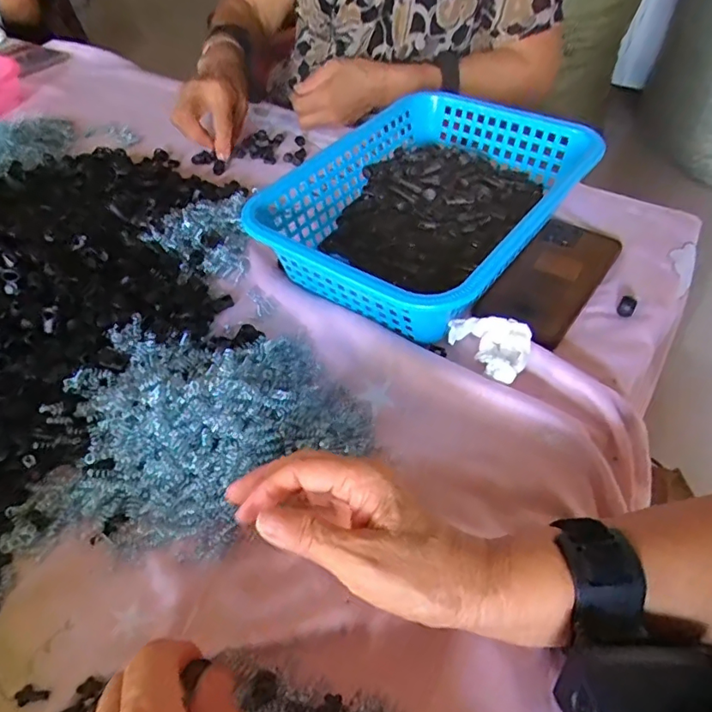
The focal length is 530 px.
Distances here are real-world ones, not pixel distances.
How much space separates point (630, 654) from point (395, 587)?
0.112 metres

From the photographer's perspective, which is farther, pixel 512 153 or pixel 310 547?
pixel 512 153

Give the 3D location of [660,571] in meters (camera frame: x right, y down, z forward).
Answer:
(0.156, 0.110, 0.273)

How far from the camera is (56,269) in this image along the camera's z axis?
44.1 centimetres

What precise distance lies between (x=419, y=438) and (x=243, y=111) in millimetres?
495

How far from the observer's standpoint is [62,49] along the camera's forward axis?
0.977m

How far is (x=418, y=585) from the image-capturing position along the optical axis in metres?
0.249

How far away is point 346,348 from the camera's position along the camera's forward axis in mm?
441

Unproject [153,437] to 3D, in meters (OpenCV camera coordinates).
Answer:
(-0.140, 0.057, 0.371)

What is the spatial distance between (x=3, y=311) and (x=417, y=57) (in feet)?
1.949

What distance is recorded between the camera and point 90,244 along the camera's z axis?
469 millimetres

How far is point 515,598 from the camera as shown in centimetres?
26.0

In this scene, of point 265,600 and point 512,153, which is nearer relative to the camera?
point 265,600

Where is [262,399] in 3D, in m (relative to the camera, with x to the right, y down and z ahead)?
(-0.068, 0.032, 0.391)

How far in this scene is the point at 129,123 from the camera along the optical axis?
76.3 centimetres

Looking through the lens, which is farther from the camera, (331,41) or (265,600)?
(331,41)

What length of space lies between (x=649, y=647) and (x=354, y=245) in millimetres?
389

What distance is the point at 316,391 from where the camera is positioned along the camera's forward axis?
16.08 inches

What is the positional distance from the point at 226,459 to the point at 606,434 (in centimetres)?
26.6

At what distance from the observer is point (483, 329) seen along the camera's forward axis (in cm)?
43.1

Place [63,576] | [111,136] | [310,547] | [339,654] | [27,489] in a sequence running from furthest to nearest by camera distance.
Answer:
[111,136], [27,489], [63,576], [339,654], [310,547]

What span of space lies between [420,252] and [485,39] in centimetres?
40.4

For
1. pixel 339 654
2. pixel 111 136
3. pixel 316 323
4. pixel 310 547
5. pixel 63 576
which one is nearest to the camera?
pixel 310 547
